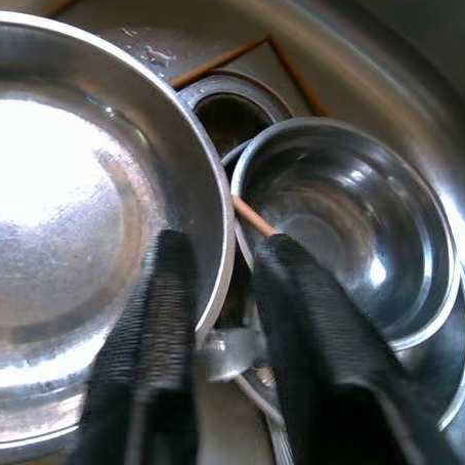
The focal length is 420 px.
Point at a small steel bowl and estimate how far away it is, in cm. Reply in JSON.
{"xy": [320, 178], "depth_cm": 28.2}
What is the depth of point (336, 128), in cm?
27.0
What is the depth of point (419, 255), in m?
0.266
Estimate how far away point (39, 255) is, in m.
0.191
